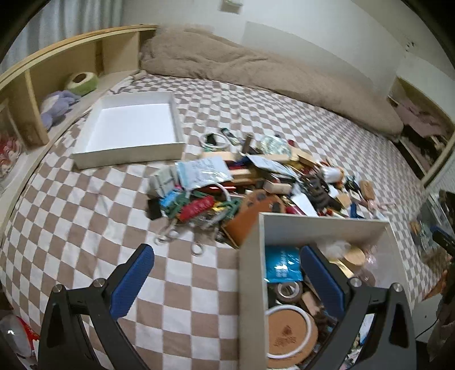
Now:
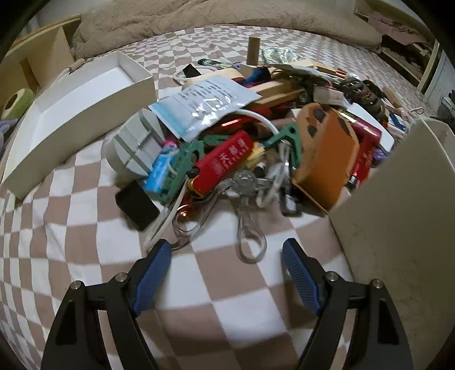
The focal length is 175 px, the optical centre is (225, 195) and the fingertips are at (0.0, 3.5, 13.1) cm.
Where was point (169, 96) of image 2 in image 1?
[189, 158]
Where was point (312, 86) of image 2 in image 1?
[266, 179]
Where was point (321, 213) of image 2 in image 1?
[234, 246]
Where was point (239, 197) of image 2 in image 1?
[195, 226]
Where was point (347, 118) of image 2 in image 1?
[286, 203]
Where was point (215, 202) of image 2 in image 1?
[186, 226]
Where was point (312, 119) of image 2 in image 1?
[254, 198]
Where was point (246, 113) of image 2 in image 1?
[219, 186]
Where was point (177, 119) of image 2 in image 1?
[185, 177]
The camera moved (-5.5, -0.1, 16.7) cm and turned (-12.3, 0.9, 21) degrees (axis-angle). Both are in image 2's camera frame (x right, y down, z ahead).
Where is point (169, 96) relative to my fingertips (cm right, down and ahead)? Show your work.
In image 1: (189, 158)
Lens distortion: too large to triangulate
Depth by eye: about 15.4 cm
Right of the camera: about -5.9 cm
Down from the camera: about -10.2 cm
Offset = (right, down, depth) - fingertips = (-5.9, -10.2, 15.4) - (0.0, 3.5, 13.1) = (-5.9, -13.7, 2.3) cm
If I closed now, would that point be between the fingertips? no
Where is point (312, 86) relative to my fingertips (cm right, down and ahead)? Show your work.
In image 1: (266, 179)
Lens distortion: too large to triangulate
Depth by eye: about 15.9 cm
Right of the camera: about 10.2 cm
Down from the camera: about -12.9 cm
Offset = (right, down, depth) - fingertips = (10.2, -12.9, 15.9) - (0.0, 3.5, 13.1) = (10.2, -16.4, 2.8) cm
If I closed now, would that point be between the fingertips? no
